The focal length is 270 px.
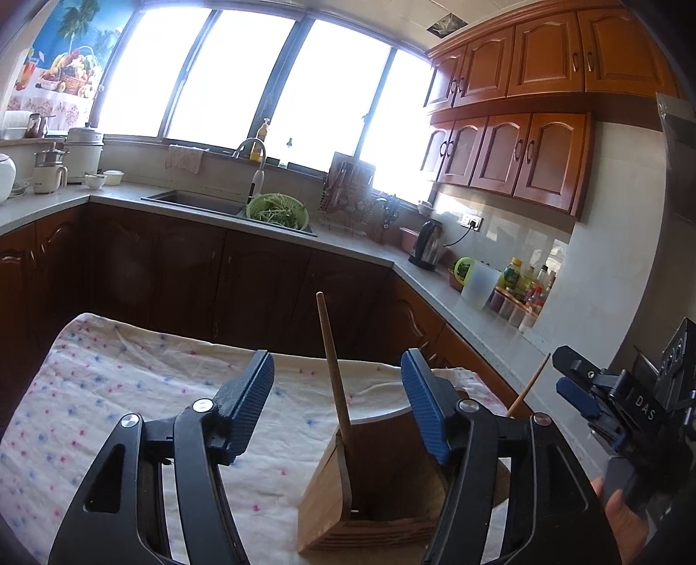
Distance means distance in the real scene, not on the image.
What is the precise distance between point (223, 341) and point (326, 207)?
852 mm

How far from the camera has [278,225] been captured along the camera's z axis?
1.103 meters

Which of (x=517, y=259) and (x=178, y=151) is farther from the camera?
(x=178, y=151)

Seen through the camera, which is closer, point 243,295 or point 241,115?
point 243,295

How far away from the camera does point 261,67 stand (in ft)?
4.164

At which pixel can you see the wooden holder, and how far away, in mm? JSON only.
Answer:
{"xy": [324, 500], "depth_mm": 138}

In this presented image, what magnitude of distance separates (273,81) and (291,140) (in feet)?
1.555

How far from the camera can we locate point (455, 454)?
0.197ft

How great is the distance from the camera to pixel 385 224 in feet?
4.806

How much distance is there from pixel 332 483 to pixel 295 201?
1289mm

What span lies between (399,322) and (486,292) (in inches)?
14.14

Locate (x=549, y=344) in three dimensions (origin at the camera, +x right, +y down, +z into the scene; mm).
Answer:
(705, 195, 657)

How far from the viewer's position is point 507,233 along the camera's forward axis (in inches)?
45.43

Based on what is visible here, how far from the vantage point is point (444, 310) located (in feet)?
2.570

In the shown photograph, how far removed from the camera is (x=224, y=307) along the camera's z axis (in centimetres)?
109.1

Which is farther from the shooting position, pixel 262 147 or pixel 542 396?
pixel 262 147

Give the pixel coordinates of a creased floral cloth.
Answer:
(108, 391)

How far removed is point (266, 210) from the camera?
1.235 metres

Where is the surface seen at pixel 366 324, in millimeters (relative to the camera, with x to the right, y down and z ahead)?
(151, 185, 1258)
